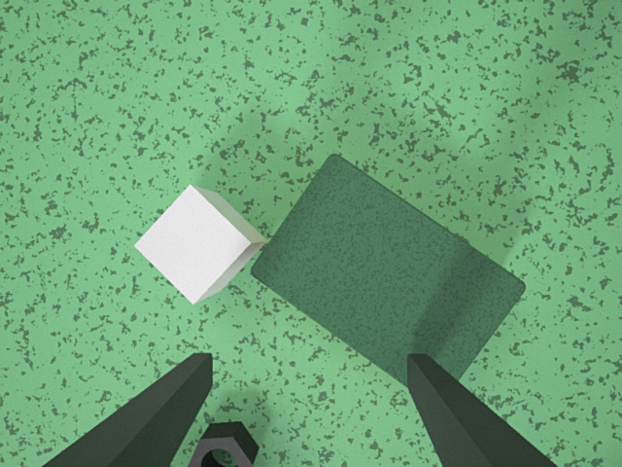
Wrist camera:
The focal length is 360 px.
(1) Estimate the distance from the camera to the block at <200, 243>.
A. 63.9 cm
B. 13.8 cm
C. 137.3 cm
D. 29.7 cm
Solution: B
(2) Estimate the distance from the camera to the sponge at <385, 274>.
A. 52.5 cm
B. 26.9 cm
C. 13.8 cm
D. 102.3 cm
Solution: C
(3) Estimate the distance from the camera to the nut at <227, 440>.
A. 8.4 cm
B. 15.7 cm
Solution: B
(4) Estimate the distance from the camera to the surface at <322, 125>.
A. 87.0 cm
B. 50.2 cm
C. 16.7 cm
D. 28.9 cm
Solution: C
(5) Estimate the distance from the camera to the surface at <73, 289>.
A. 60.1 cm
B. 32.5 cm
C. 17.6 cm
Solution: C
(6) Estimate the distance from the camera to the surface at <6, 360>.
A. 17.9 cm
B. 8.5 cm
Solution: A
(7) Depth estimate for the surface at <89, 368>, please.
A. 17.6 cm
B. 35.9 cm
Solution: A
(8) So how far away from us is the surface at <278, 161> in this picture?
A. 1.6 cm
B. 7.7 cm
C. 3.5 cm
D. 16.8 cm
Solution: D
